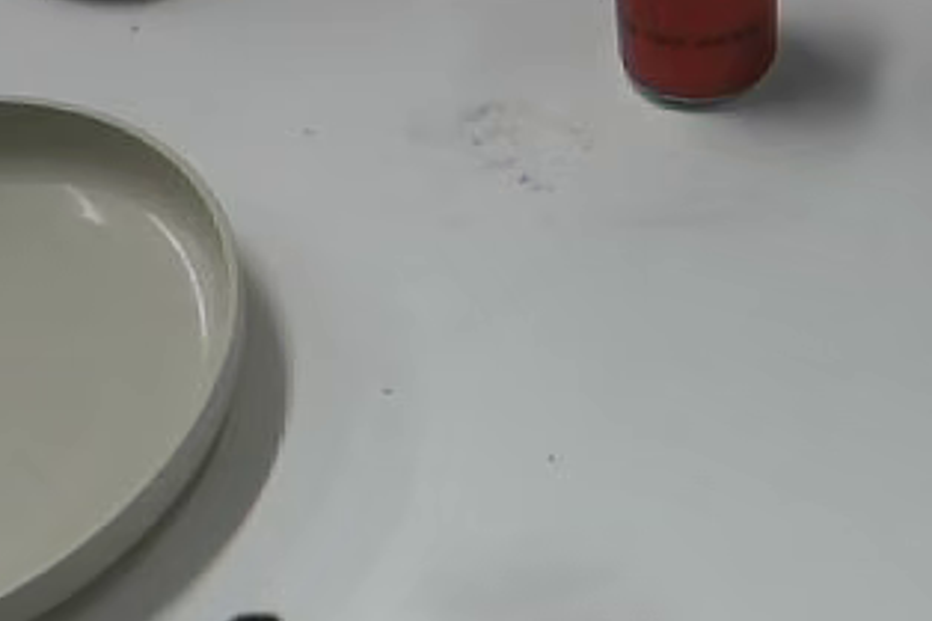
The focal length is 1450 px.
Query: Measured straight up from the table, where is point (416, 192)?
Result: about 0.0 in
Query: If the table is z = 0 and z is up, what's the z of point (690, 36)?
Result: about 1.2 in
